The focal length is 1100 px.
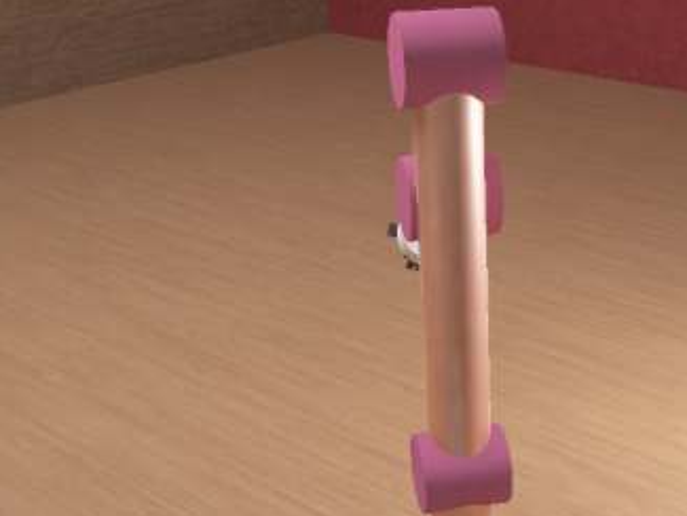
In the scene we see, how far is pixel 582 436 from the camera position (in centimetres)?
174.5

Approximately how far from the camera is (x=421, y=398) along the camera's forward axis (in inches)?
74.58

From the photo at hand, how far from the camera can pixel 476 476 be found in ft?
4.35

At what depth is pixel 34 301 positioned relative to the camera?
237.6cm

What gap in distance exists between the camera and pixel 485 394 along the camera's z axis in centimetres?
131.9

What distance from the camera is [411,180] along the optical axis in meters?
1.28
